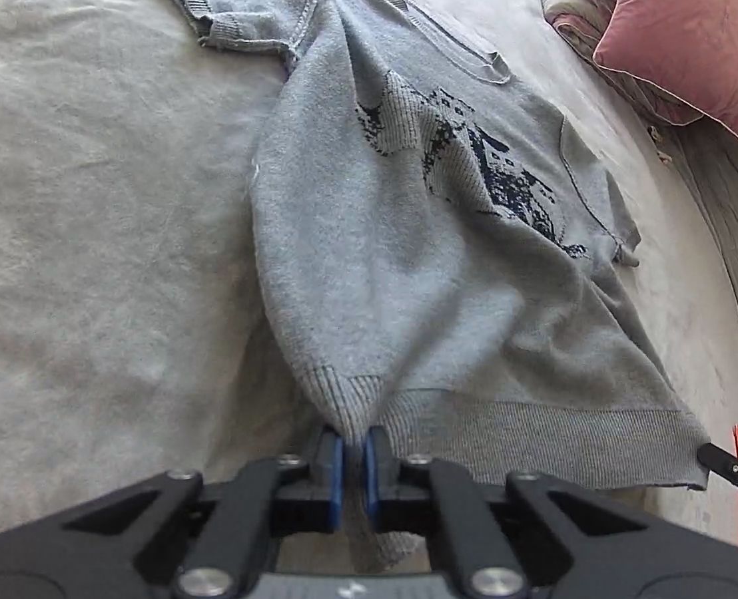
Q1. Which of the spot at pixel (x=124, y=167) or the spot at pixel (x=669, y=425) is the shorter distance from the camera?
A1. the spot at pixel (x=124, y=167)

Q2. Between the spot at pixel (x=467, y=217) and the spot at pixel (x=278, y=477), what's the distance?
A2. about 9.9 in

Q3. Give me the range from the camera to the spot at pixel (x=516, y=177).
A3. about 16.5 in

